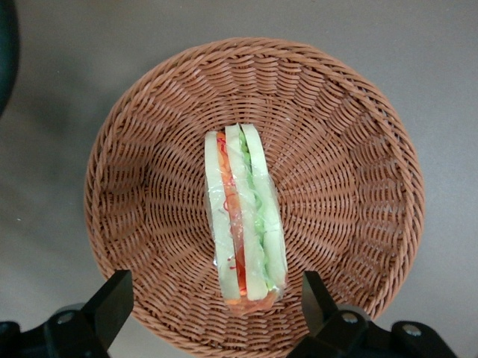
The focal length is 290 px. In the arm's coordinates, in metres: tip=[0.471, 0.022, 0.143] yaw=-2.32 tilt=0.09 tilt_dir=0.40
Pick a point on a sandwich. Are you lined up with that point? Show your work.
Sandwich: pixel (244, 216)
Where the gripper would land: (225, 256)
Error right in the image ~ 0.012 m
Error up in the image ~ 0.022 m
Image right, in the arm's axes = (cos(yaw), sin(yaw)) = (cos(-2.32), sin(-2.32)) = (-0.681, -0.732)
Image up, in the arm's axes = (-sin(yaw), cos(yaw)) = (0.732, -0.681)
Move = error right * image right + error up * image up = 0.012 * (-0.681, -0.732) + 0.022 * (0.732, -0.681) = (0.008, -0.024) m
New position = tip + move = (0.471, 0.022) + (0.008, -0.024) = (0.479, -0.002) m
Length of the move = sqrt(0.008**2 + (-0.024)**2) = 0.025 m
Lined up (within 0.02 m)? 0.025 >= 0.02, so no
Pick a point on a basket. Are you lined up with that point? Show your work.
Basket: pixel (343, 194)
Where the gripper would land: (225, 256)
Error right in the image ~ 0.103 m
Error up in the image ~ 0.025 m
Image right, in the arm's axes = (cos(yaw), sin(yaw)) = (cos(-2.32), sin(-2.32)) = (-0.681, -0.732)
Image up, in the arm's axes = (-sin(yaw), cos(yaw)) = (0.732, -0.681)
Move = error right * image right + error up * image up = 0.103 * (-0.681, -0.732) + 0.025 * (0.732, -0.681) = (-0.052, -0.092) m
New position = tip + move = (0.471, 0.022) + (-0.052, -0.092) = (0.419, -0.070) m
Length of the move = sqrt((-0.052)**2 + (-0.092)**2) = 0.106 m
Lined up (within 0.02 m)? 0.106 >= 0.02, so no
